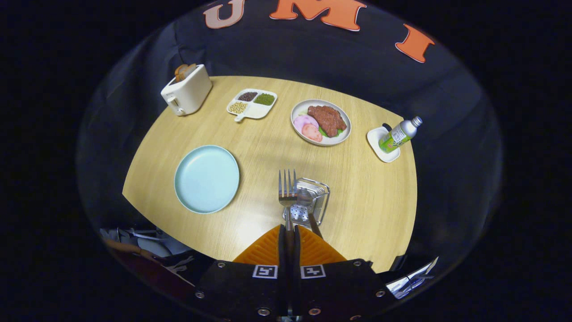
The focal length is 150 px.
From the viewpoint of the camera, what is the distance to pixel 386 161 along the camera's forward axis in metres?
0.406

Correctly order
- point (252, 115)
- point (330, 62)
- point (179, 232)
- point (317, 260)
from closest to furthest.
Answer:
point (317, 260)
point (179, 232)
point (252, 115)
point (330, 62)

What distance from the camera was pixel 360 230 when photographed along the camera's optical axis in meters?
0.334

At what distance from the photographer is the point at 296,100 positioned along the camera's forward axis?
1.597ft

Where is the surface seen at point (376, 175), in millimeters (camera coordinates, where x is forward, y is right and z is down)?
(397, 267, 30)

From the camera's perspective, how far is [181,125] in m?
0.419

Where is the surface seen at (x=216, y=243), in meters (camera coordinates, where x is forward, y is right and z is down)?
(0.295, -0.189, 0.225)

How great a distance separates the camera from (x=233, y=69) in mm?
603

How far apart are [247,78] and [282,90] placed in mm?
211

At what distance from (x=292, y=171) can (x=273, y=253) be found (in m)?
0.303

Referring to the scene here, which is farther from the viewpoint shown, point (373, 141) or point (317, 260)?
point (373, 141)

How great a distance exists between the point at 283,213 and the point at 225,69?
2.975 ft

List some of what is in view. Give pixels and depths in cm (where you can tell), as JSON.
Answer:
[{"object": "fork", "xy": [287, 188]}, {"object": "cream toaster", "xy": [187, 90], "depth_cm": 32.9}, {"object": "wooden worktop", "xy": [371, 201], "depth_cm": 36.6}, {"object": "white divided dish", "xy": [252, 103], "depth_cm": 44.7}, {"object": "light blue plate", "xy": [207, 179], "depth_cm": 35.2}, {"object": "small white square dish", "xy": [390, 157], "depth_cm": 41.5}]

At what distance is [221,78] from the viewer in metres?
0.534

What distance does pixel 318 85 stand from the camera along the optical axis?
24.31 inches

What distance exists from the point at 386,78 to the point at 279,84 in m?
0.490

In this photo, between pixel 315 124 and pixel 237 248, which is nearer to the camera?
pixel 237 248

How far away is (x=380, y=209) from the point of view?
1.173 ft
